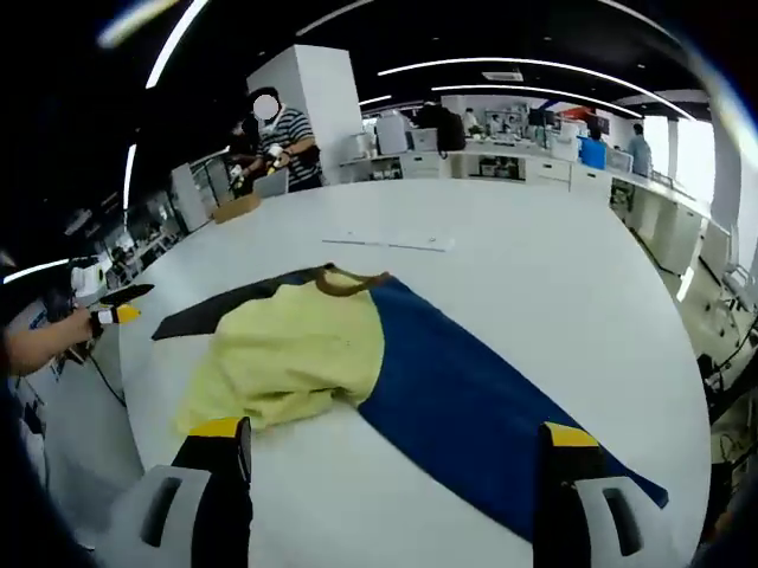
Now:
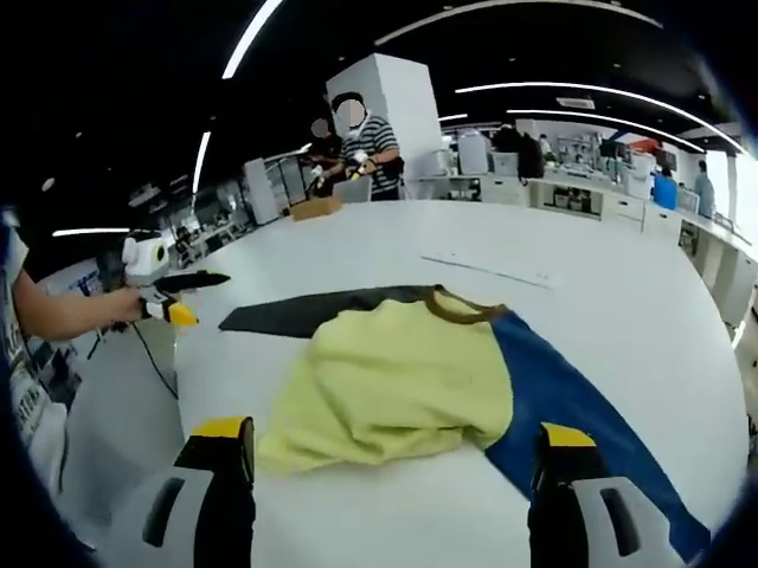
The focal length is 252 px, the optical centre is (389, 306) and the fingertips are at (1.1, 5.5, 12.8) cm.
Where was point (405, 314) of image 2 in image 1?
[297, 295]
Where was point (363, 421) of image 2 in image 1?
[246, 392]
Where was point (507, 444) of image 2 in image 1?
[378, 400]
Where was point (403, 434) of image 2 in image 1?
[279, 399]
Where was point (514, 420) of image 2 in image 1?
[383, 377]
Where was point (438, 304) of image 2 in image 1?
[327, 281]
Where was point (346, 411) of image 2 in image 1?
[235, 386]
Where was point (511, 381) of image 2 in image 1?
[384, 342]
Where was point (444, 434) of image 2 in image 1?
[315, 396]
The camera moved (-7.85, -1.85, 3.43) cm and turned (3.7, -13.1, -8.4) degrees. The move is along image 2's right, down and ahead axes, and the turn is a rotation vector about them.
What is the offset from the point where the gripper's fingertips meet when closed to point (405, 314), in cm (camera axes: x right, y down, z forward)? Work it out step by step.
In image 1: (297, 295)
Lens distortion: too large to triangulate
Depth ≈ 37.2 cm
Right of the camera = (x − centre x) × depth ÷ focal length = (405 − 389) × 37.2 ÷ 252 = 2.4 cm
Down from the camera = (y − centre y) × depth ÷ focal length = (314 − 306) × 37.2 ÷ 252 = 1.2 cm
Offset = (right, down, depth) − fingertips = (2.4, 1.2, 37.2) − (1.1, 5.5, 12.8) = (1.3, -4.3, 24.4) cm
Between the fingers? no
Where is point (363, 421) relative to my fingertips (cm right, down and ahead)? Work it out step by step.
In image 1: (246, 392)
Lens distortion: too large to triangulate
Depth ≈ 19.8 cm
Right of the camera ≈ -2.2 cm
Down from the camera ≈ 9.8 cm
Offset = (right, down, depth) − fingertips = (-2.2, 9.8, 19.8) − (1.1, 5.5, 12.8) = (-3.3, 4.3, 7.0) cm
Between the fingers? no
